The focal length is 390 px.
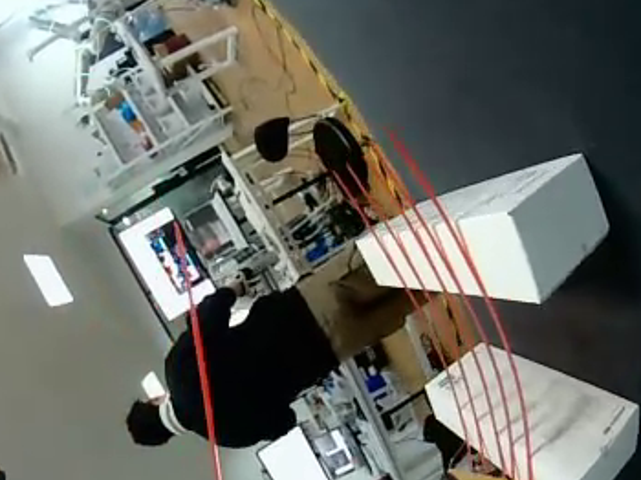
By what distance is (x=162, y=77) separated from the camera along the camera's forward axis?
2.668 meters

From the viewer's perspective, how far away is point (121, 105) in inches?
159.24

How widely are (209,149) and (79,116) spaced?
1.792 m

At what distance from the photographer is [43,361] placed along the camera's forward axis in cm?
225.7

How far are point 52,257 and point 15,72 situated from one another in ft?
10.068

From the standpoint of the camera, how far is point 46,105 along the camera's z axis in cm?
397.6

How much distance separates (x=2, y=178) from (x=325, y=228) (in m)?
3.371

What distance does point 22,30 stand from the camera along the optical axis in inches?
151.96

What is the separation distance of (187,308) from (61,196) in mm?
3232

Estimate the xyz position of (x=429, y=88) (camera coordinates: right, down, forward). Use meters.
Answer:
(0.119, -0.158, 0.371)

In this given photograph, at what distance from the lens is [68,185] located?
408.9cm

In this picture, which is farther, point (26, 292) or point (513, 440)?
point (26, 292)

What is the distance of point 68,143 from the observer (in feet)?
13.313

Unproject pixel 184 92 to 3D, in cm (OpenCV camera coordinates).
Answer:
(-152.7, -184.6, 424.8)

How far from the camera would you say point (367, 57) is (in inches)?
16.90

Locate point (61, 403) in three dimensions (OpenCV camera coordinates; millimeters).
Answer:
(-1894, 1184, 2194)

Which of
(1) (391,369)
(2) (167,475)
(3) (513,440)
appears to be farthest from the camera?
(1) (391,369)

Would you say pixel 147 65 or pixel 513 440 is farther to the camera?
pixel 147 65

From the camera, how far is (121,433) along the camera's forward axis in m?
2.827

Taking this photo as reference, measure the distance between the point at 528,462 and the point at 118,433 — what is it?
138.84 inches

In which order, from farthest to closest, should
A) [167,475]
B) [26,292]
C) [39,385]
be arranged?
[167,475], [26,292], [39,385]

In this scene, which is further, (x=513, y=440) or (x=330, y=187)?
(x=330, y=187)

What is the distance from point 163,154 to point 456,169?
4572mm
